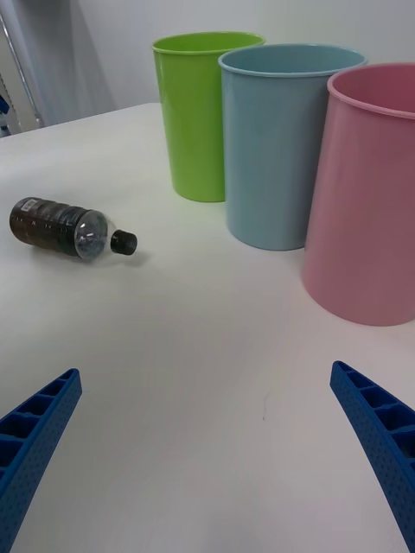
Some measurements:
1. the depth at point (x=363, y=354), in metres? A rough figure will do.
about 0.34 m
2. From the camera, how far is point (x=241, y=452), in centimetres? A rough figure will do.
about 27 cm
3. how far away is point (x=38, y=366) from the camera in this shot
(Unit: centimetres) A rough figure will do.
about 34 cm
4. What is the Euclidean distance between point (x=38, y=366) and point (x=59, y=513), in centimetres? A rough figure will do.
about 14 cm
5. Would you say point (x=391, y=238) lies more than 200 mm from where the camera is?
yes
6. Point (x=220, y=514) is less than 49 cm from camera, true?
yes
